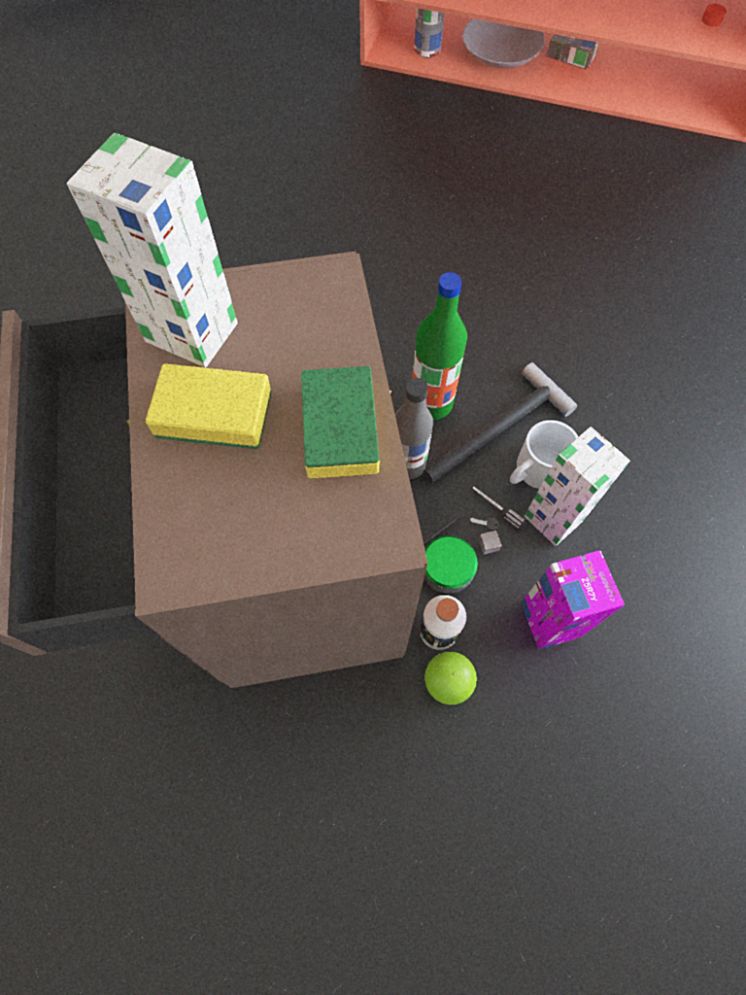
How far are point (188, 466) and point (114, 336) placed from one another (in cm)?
24.4

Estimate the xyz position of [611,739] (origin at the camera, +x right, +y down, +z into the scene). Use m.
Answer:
(0.339, 0.345, 0.943)

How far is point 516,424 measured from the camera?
1.153 meters

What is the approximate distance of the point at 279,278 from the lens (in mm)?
728

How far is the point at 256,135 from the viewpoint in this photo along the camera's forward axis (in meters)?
1.444

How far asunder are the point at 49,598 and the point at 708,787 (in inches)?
34.75

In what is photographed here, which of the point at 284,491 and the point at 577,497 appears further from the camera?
the point at 577,497

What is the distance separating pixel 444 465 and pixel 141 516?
0.587 m

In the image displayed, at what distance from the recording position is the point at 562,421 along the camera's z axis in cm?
115.5

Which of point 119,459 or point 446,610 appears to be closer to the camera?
point 119,459

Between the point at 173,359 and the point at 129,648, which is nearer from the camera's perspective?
the point at 173,359

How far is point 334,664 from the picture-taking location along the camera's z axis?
942mm

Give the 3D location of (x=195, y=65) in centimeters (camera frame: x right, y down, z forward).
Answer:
(-41.1, -100.1, 153.8)

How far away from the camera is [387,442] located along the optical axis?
645mm

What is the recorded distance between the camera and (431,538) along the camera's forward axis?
3.461 ft

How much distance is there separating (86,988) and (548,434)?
1.000 m

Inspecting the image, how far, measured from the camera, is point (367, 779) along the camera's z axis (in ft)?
3.021
